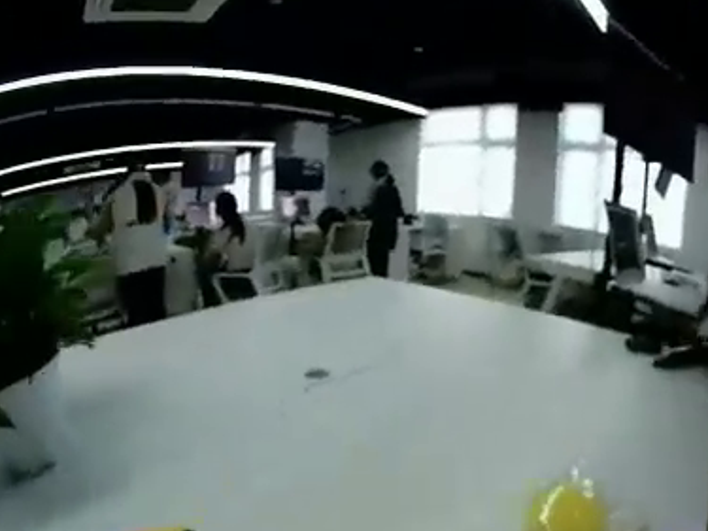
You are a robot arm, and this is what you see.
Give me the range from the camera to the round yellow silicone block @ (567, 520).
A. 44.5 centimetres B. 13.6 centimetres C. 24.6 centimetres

C

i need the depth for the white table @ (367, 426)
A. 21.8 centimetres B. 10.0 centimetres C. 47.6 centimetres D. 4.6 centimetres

C

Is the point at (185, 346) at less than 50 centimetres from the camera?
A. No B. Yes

A

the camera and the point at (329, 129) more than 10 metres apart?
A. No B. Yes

A

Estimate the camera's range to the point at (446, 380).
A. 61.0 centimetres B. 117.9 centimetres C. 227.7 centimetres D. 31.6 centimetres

A

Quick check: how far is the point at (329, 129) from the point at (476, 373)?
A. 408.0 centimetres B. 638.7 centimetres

B

